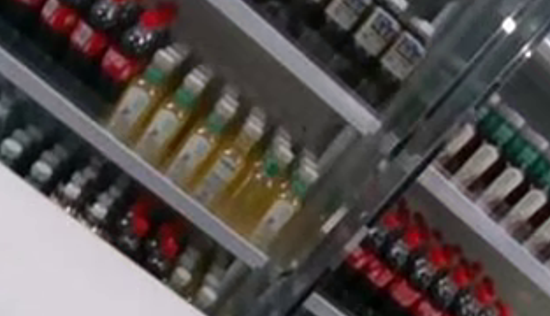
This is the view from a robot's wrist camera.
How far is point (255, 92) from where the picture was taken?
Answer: Estimated at 144.9 cm.
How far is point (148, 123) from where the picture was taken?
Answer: Estimated at 115.3 cm.
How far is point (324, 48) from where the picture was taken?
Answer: Estimated at 118.1 cm.
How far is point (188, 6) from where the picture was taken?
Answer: Estimated at 139.1 cm.
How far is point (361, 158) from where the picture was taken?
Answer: Estimated at 112.7 cm.
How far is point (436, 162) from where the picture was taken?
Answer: Estimated at 122.0 cm.
